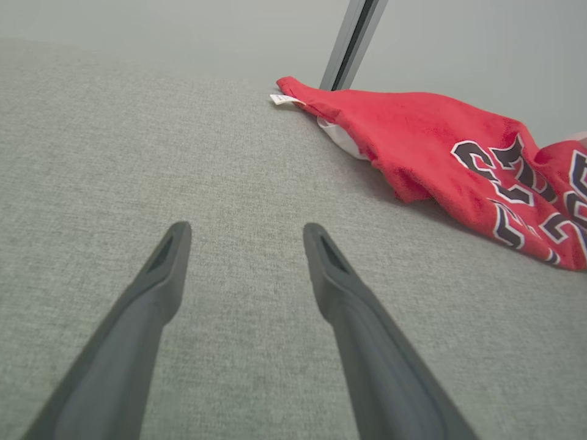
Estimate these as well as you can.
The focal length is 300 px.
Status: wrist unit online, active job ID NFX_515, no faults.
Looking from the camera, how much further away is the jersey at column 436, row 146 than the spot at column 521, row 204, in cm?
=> 3.9
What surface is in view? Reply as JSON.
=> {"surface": "flat, grey, fabric-like"}
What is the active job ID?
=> The active job ID is NFX_515.
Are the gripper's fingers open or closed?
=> The gripper's fingers are open, with a gap between them.
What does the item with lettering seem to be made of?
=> Soft fabric
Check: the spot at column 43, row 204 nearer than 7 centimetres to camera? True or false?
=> False.
